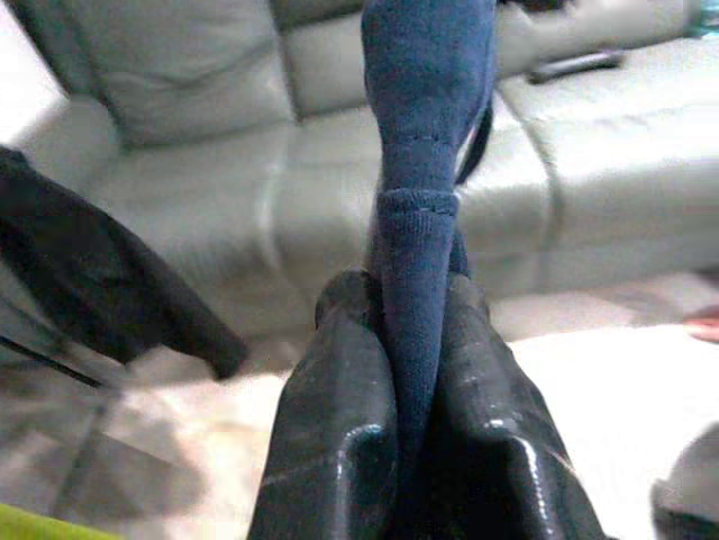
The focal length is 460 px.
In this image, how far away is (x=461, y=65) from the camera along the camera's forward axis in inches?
3.33

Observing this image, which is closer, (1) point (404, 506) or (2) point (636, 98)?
(1) point (404, 506)

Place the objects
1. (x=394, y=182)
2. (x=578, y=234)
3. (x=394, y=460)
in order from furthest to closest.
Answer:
(x=578, y=234) > (x=394, y=182) > (x=394, y=460)

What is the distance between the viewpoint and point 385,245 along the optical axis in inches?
2.77

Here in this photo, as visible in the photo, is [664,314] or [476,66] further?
[664,314]

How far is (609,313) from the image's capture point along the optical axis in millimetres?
1050

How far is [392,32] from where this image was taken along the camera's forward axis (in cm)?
8.9

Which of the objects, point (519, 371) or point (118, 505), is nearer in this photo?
point (519, 371)

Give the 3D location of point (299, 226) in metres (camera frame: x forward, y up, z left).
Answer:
(0.883, 0.082, 0.123)

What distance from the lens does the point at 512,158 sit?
0.875m

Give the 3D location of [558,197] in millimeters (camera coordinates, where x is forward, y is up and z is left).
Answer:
(851, 134, -365)

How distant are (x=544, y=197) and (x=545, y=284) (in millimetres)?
257

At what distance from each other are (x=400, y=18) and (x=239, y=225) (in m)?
0.844

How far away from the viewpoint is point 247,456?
0.988 meters

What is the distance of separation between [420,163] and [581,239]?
3.028ft

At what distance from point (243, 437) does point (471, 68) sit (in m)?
1.061

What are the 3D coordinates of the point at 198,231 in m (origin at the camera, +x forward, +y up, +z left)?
(0.907, 0.076, 0.327)

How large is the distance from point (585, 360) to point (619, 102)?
1.809 feet

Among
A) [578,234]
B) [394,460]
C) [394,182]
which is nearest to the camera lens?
[394,460]

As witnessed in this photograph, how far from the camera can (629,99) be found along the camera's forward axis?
96.7 cm

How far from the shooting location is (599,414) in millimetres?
906

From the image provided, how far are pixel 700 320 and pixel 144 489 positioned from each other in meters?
1.268

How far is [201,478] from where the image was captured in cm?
97.3
